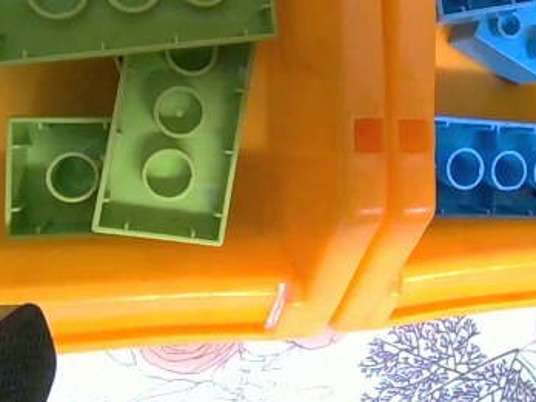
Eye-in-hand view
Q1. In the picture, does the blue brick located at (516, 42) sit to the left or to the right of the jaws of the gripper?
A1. right

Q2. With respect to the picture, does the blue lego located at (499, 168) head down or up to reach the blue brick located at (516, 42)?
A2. up

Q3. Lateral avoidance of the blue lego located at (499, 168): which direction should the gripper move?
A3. left

